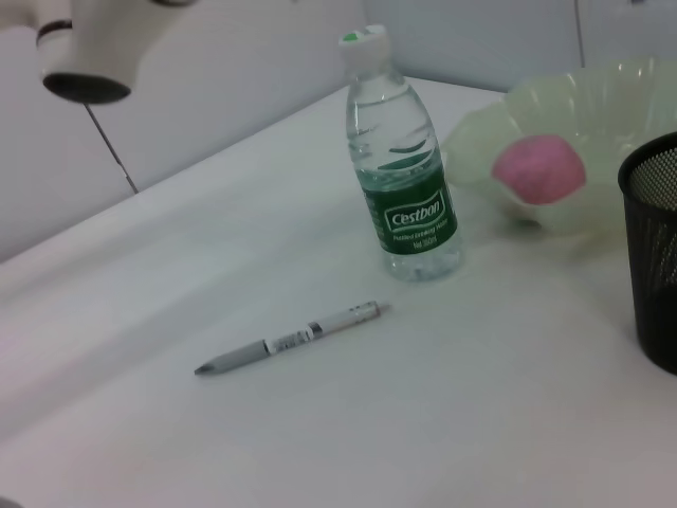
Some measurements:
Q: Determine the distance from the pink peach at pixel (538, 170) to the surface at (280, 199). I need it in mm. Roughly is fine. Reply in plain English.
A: Close to 302 millimeters.
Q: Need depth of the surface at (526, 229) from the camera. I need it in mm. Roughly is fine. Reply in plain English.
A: Roughly 492 millimeters from the viewpoint.
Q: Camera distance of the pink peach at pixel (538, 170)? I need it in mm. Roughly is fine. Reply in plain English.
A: Roughly 455 millimeters from the viewpoint.
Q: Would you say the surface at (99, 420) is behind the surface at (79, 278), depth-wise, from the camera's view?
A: No
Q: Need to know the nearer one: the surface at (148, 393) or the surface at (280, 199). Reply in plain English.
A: Should be the surface at (148, 393).
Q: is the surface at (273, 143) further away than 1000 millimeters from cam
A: No
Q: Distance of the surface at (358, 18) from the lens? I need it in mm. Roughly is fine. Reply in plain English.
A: 907 millimeters from the camera.
